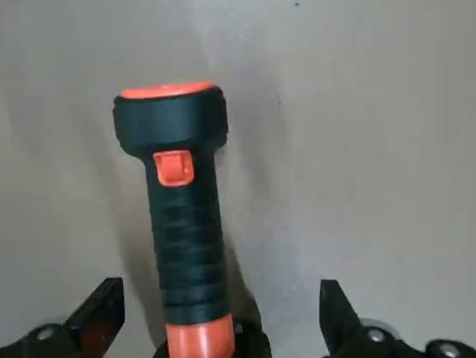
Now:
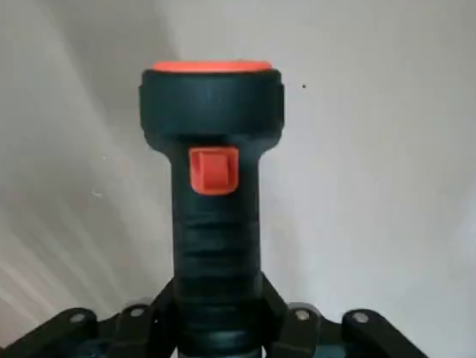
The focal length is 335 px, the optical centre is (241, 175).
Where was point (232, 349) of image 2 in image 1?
moved
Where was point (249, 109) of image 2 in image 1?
moved
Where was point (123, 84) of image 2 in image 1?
out of view
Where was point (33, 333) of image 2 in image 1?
on the gripper
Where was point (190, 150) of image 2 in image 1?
moved
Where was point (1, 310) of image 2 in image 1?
out of view
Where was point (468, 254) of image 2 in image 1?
out of view
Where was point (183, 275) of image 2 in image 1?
on the gripper
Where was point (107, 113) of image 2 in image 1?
out of view
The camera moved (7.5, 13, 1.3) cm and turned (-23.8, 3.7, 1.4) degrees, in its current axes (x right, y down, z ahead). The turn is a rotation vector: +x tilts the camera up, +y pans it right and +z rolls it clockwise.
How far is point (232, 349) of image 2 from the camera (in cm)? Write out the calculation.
In image 1: it moved, so can't triangulate
Depth ≈ 10.9 cm
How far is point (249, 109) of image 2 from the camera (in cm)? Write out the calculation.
In image 1: it moved, so can't triangulate
Depth ≈ 9.7 cm
